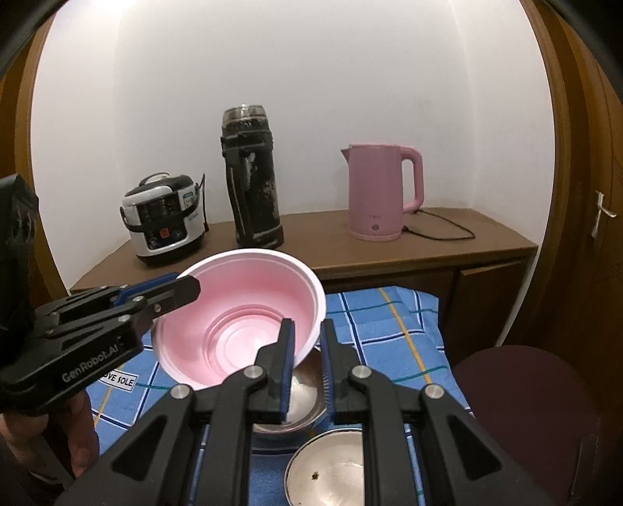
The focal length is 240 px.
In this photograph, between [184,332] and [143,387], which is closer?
[184,332]

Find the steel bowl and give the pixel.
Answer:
[304,393]

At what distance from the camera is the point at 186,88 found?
0.57 metres

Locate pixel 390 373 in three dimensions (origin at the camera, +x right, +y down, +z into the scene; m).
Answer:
(0.115, 0.143, 0.281)

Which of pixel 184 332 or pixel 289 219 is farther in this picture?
pixel 289 219

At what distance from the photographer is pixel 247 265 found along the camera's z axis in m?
0.18

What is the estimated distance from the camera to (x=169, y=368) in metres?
0.11

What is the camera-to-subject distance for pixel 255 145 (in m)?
0.43

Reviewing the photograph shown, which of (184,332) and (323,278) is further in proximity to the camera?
(323,278)

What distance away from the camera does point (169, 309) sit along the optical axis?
0.13 m

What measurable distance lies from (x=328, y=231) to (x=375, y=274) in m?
0.21

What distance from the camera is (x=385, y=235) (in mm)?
539

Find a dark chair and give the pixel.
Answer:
[522, 409]

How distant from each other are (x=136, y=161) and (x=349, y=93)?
80.0 centimetres

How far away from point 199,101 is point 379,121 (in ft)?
2.01

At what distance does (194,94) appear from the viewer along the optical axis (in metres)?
0.58

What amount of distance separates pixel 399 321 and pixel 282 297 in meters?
0.26

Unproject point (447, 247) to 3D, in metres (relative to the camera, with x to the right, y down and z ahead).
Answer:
(0.342, -0.045, 0.495)

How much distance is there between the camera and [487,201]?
0.70m
